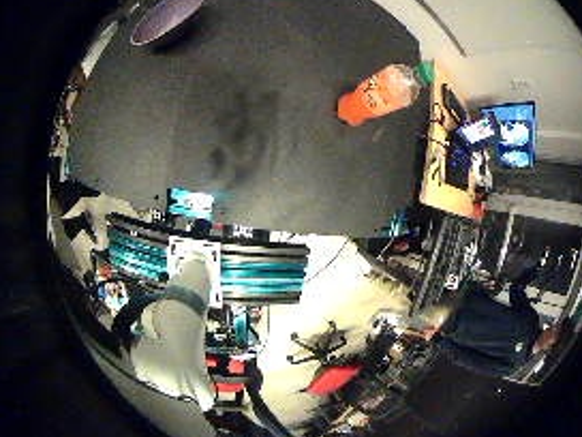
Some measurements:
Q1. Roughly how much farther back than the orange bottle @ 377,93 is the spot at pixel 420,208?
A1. 71.9 cm

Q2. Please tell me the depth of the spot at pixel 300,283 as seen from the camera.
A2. 49.1 cm

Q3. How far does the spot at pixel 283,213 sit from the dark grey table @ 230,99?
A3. 25.3 cm

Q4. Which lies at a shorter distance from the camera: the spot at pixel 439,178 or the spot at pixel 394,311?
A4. the spot at pixel 439,178

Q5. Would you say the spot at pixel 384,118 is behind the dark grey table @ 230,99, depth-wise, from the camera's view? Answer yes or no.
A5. yes

